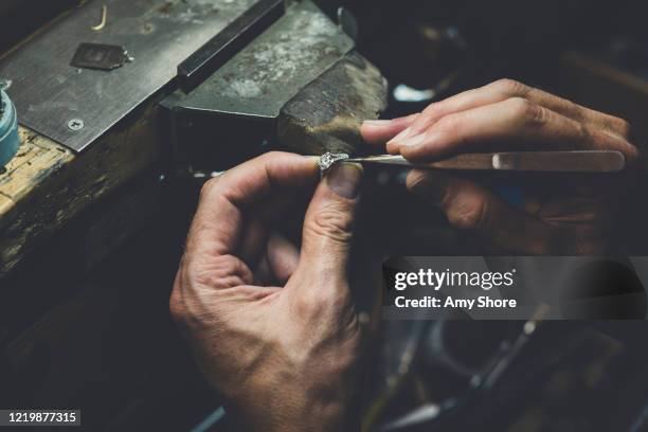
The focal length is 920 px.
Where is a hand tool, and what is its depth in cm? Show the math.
Position in the image: (506, 161)
Edges: (322, 161), (625, 161)
Size in pixels = 625 - 322 = 303 px
Real size ≈ 16.3 cm
Depth = focal length · real size / size in pixels = 920 · 16.3 / 303 = 49.5 cm
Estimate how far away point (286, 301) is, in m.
0.496
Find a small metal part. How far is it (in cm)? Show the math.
Position in the image: (100, 56)
Edges: (72, 58), (129, 57)
Size in pixels = √((129 - 72)² + (58 - 57)²) = 57 px
Real size ≈ 3.2 cm
Depth = focal length · real size / size in pixels = 920 · 3.2 / 57 = 51.6 cm
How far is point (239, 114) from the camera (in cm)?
49.7
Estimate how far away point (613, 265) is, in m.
0.591
